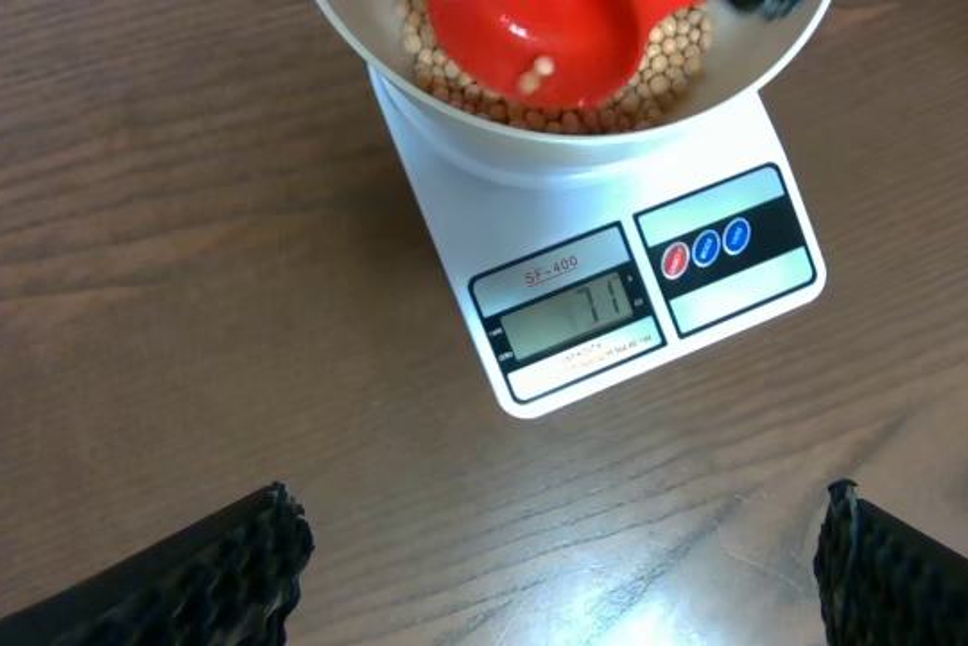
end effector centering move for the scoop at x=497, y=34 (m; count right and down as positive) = [-0.023, -0.074]
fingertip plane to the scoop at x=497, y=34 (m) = 0.153
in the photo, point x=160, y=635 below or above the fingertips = below
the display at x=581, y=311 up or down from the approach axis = down
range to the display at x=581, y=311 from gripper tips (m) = 0.153
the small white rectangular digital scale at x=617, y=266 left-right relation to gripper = right
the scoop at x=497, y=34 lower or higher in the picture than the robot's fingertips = higher
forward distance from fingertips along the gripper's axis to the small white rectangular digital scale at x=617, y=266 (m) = 0.160
